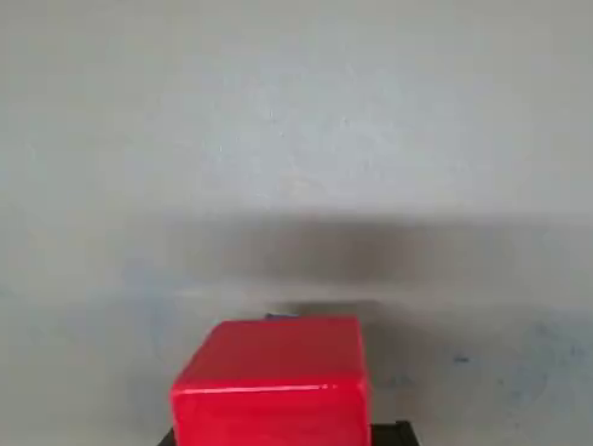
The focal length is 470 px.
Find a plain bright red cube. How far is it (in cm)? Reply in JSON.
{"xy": [271, 415], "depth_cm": 11.0}
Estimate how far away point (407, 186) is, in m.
0.21
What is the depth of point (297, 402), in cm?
10.9
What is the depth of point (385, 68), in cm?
20.5
